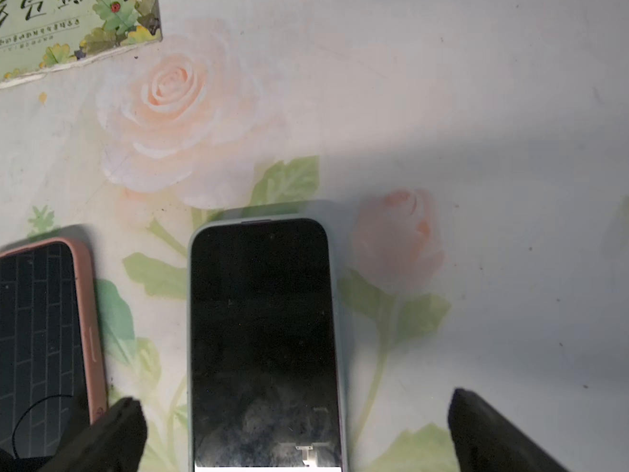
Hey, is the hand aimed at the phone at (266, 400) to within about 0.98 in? No
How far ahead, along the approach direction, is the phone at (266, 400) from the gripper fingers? 3.8 cm
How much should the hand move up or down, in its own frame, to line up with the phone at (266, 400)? Down: 4.9 cm
